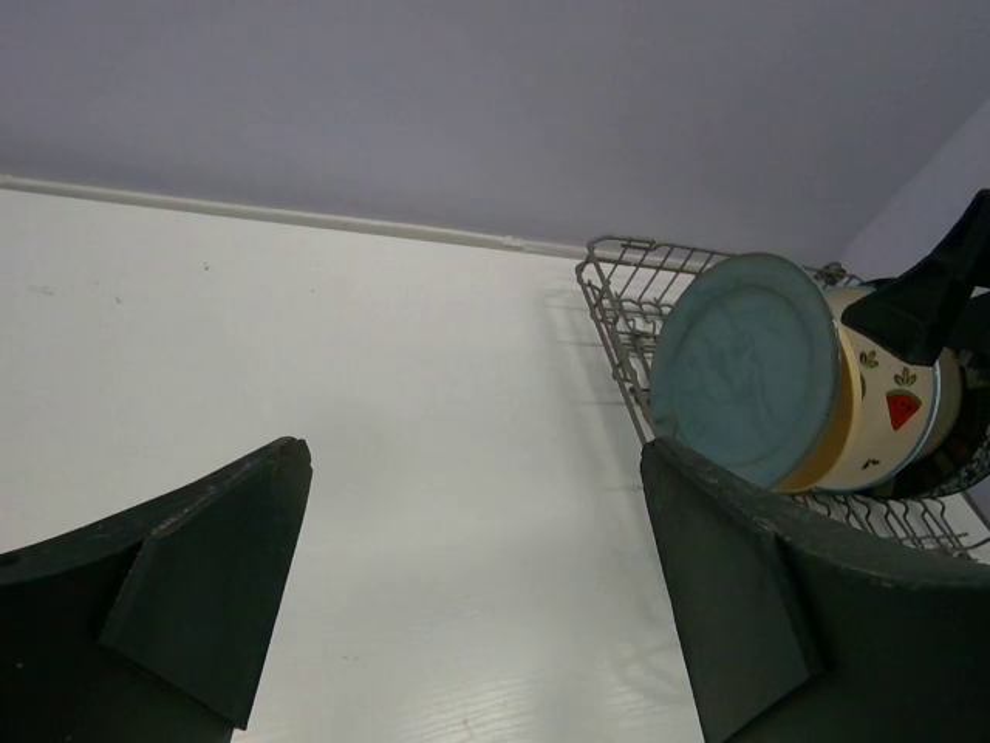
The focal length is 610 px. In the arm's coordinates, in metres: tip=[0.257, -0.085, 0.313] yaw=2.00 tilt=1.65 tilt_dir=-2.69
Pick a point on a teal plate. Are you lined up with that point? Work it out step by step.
Teal plate: at (744, 386)
Spot straight below the gripper: (336, 740)
Gap right in the picture ≈ 0.291 m
Gap up in the picture ≈ 0.268 m
Picture right, in the arm's axes = (cos(yaw), sin(yaw)) = (cos(2.00), sin(2.00)) = (-0.416, 0.909)
Picture up, in the arm's axes = (-sin(yaw), cos(yaw)) = (-0.909, -0.416)
Move = gap right × picture right + gap up × picture up = 0.291 × (-0.416, 0.909) + 0.268 × (-0.909, -0.416) = (-0.365, 0.153) m
New position = tip + move = (0.257, -0.085) + (-0.365, 0.153) = (-0.108, 0.068) m
Distance to move = √((-0.365)² + 0.153²) = 0.396 m
Lined up (within 0.02 m)? 0.396 ≥ 0.02, so no
